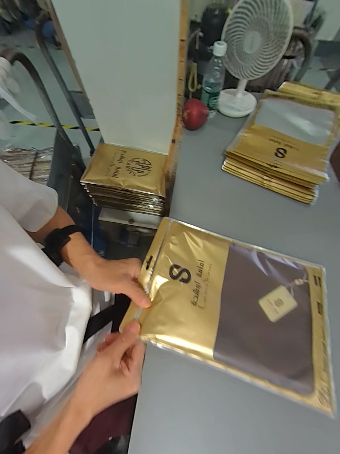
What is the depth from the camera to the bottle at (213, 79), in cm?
51.1
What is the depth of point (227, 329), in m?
0.300
